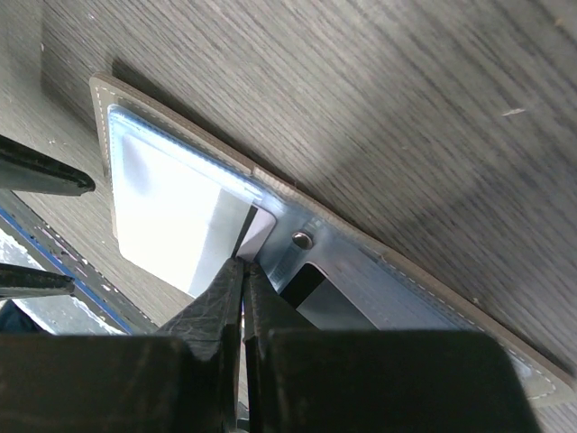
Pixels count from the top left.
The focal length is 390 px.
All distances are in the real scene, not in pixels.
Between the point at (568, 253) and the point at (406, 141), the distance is 3.9cm.
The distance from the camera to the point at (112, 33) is 10.8cm.
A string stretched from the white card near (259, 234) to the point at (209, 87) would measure 4.7cm.
